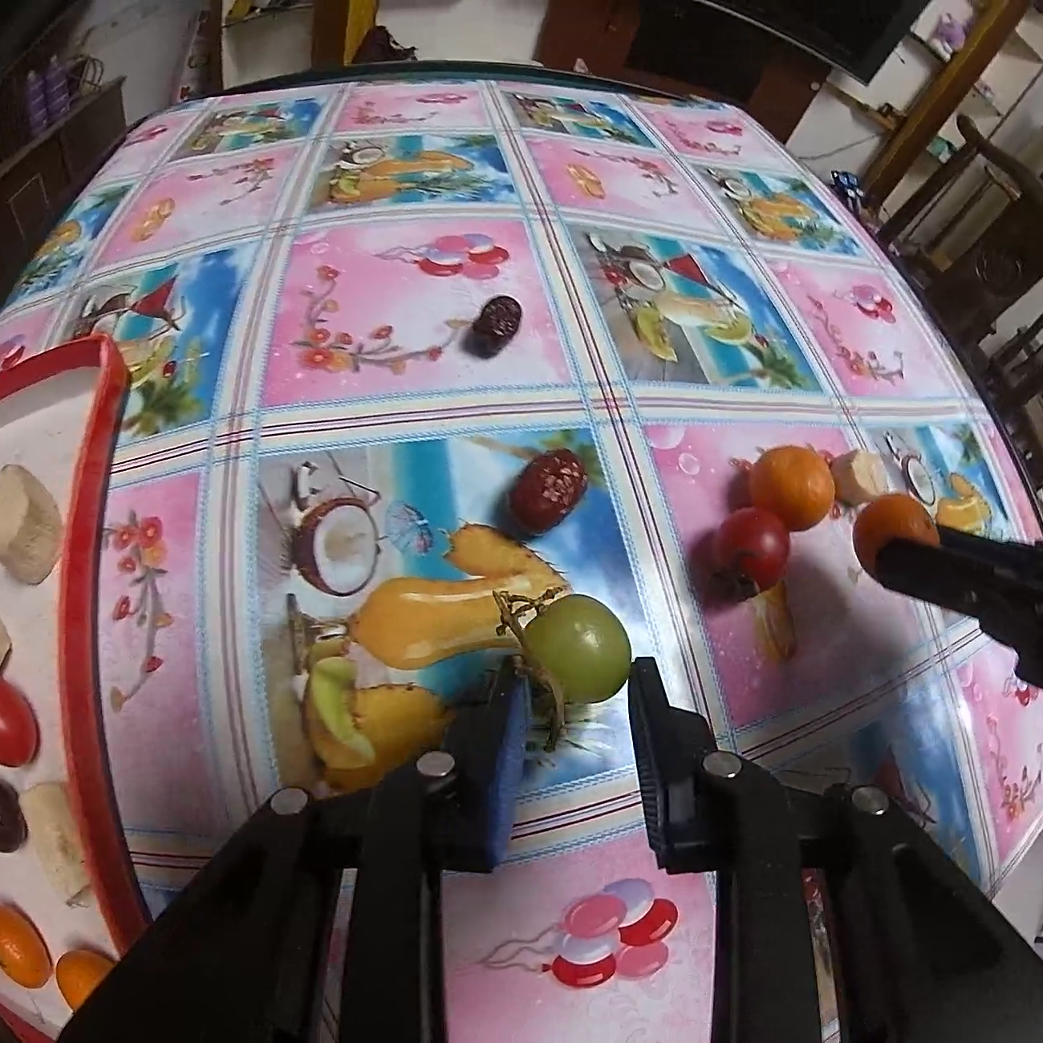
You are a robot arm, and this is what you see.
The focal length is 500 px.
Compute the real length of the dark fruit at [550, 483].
3 cm.
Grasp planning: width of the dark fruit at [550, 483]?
Around 2 cm, I'd say.
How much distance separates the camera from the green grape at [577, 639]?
The green grape at [577, 639] sits about 12 cm away.
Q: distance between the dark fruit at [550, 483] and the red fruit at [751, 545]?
The distance is about 7 cm.
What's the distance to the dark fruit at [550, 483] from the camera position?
Approximately 15 cm.
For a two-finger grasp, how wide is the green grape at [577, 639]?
It's about 2 cm across.
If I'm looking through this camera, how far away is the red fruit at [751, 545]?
It's 16 cm away.
